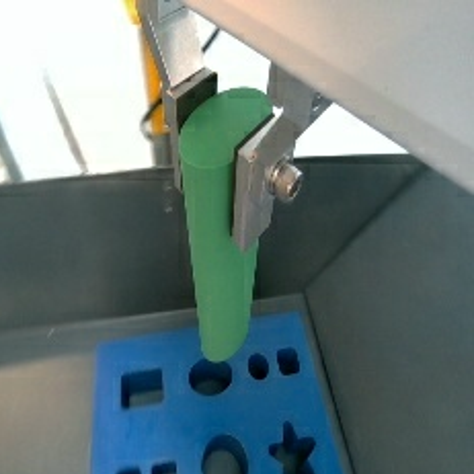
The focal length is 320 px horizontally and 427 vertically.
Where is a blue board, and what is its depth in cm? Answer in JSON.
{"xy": [181, 438], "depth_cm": 30.4}
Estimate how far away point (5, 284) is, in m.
0.365
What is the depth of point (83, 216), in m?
0.340
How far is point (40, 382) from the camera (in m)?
0.373
